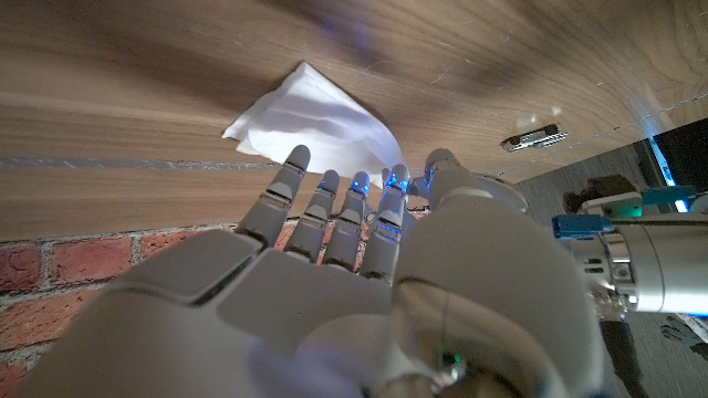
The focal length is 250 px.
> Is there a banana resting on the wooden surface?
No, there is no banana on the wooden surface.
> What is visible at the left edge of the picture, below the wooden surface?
It is a red brick-patterned surface with pale mortar lines.
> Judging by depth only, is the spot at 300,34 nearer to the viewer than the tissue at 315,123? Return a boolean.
True
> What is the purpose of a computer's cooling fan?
A cooling fan moves air through the computer to carry heat away from its components.
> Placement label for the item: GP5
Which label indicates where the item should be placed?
The item should be placed at the location labelled GP5.
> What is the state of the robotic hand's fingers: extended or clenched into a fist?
Mostly extended
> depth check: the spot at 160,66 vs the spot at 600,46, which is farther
The spot at 600,46
